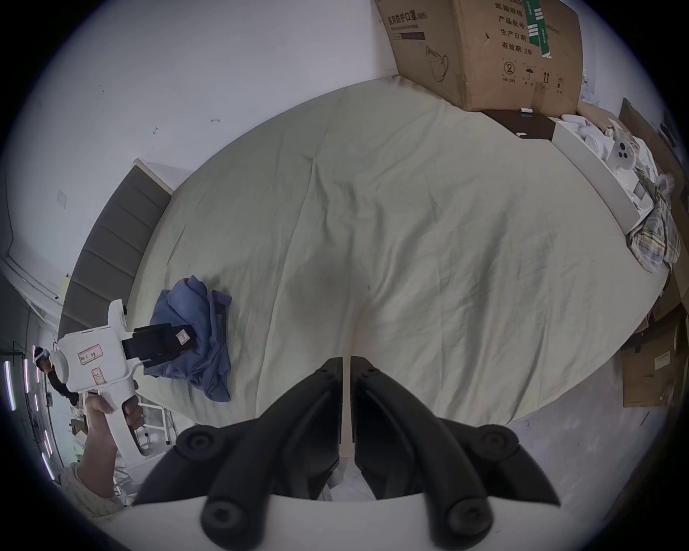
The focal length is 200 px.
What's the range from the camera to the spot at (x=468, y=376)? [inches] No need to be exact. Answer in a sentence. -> Measured from the camera, the spot at (x=468, y=376) is 7 in away.
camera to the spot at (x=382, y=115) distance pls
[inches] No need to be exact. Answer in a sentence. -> Measured from the camera, the spot at (x=382, y=115) is 17 in away.
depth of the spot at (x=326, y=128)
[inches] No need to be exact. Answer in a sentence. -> Along the camera's viewing axis, the spot at (x=326, y=128) is 19 in out.
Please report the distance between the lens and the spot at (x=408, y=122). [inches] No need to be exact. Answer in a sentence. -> From the viewpoint of this photo, the spot at (x=408, y=122) is 15 in away.
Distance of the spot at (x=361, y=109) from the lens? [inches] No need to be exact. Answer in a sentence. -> The camera's distance to the spot at (x=361, y=109) comes out to 19 in.
